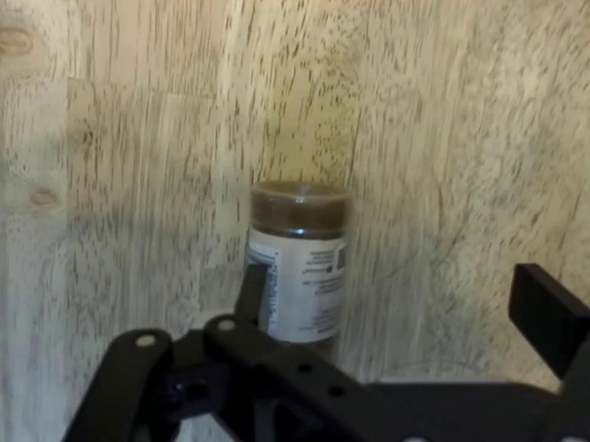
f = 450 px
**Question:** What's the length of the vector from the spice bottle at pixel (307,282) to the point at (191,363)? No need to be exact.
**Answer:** about 8 cm

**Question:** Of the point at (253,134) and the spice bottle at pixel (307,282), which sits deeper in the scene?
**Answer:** the point at (253,134)

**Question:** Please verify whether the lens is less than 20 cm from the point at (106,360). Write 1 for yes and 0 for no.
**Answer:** 1

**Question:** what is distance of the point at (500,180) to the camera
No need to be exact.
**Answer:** about 23 cm

